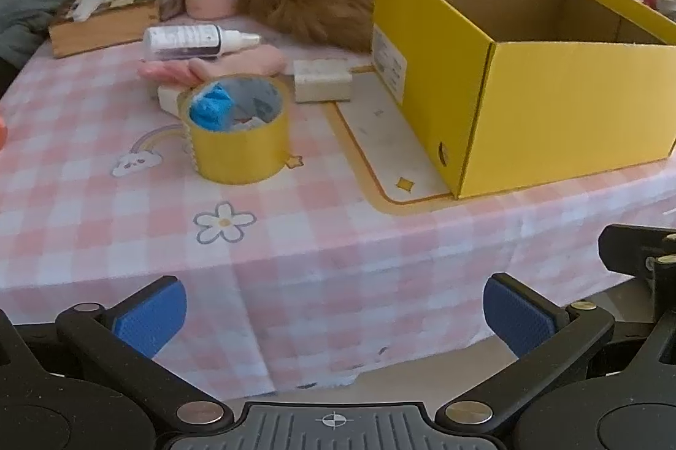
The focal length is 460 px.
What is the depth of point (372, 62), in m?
0.464
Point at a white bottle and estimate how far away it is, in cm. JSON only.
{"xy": [197, 41], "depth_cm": 40.8}
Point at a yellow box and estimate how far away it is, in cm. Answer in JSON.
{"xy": [531, 89], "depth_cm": 26.6}
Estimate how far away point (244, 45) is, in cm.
44.8
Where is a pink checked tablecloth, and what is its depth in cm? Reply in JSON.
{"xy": [89, 236], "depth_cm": 28.1}
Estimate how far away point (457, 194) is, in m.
0.313
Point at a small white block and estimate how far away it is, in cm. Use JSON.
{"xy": [324, 81], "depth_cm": 40.2}
